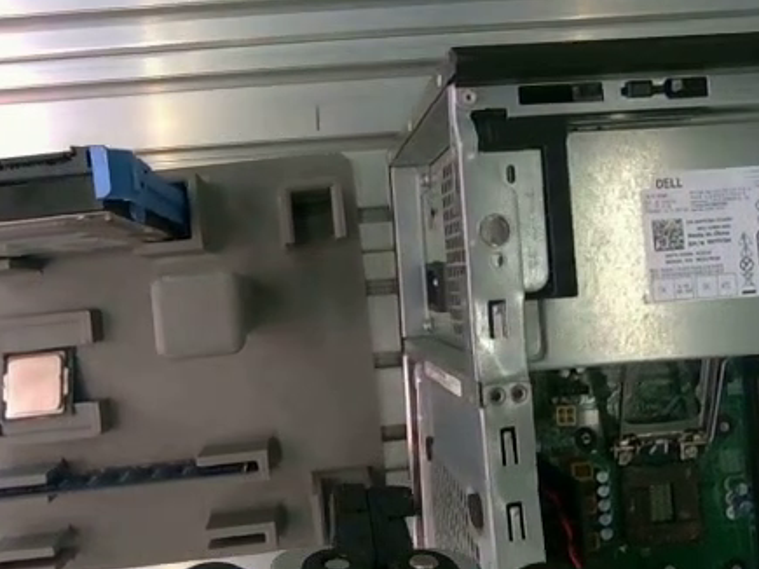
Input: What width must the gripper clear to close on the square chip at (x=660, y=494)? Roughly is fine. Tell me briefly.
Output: Around 4 cm across.
